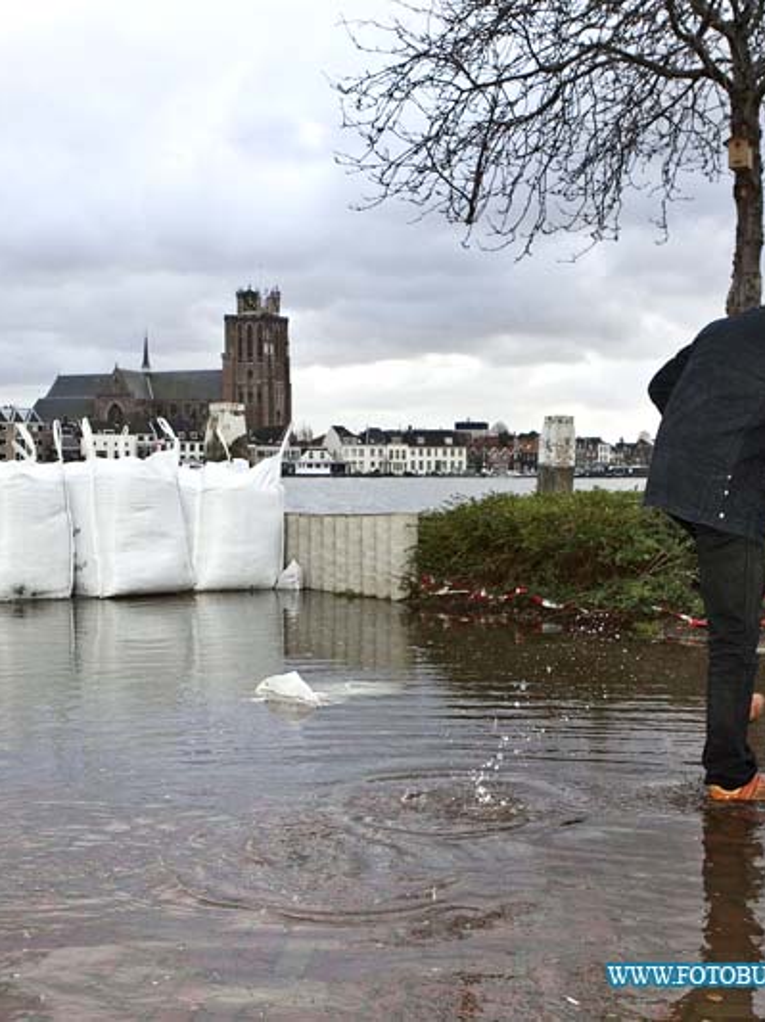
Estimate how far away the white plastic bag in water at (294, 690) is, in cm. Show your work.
Opposite edges: (254, 688), (326, 696)
True size ≈ 37.3 cm
Apparent size = √((326 - 254)² + (696 - 688)²) = 72 px
Focal length ≈ 1320 px
Distance = focal length · true size / apparent size = 1320 · 37.3 / 72 = 683.8 cm
